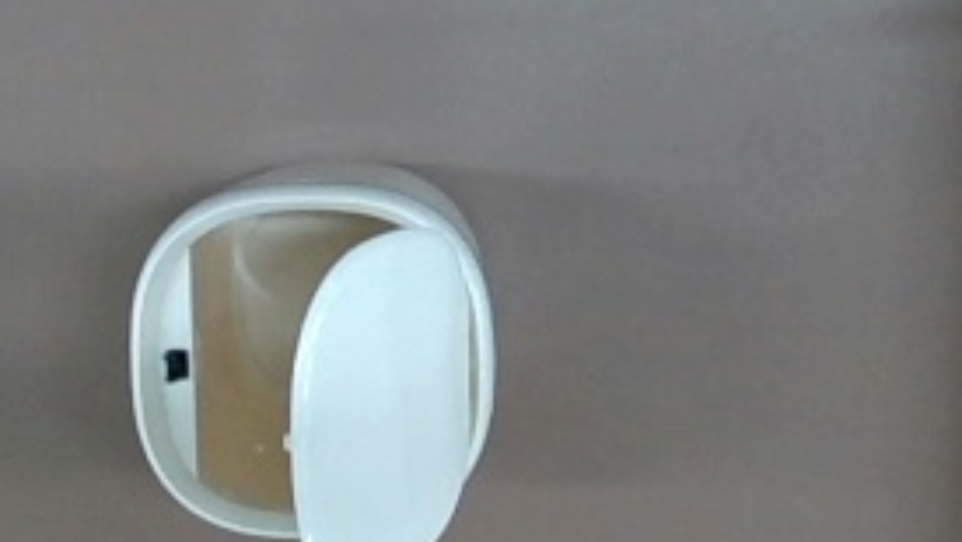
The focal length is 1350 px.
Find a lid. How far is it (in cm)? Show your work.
Location: (379, 382)
Edges: (292, 412), (470, 412)
Size in the image = 470 − 292 = 178 px
Actual size ≈ 6.5 cm
Depth = focal length × actual size / size in the image = 1350 × 6.5 / 178 = 49.3 cm
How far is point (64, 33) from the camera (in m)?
0.617
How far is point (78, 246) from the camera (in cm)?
62.7
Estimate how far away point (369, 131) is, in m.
0.620
